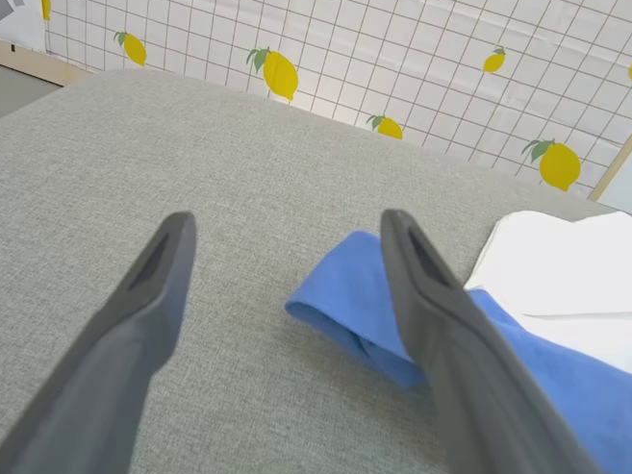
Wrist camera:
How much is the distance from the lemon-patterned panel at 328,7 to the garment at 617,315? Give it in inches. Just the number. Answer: 29.4
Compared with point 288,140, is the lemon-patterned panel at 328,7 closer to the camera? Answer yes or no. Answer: no
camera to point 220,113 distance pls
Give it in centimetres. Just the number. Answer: 40.6
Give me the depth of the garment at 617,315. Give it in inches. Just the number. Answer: 12.0
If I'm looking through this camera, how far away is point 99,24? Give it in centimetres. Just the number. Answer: 93.9
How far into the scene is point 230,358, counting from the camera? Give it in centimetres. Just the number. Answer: 21.9
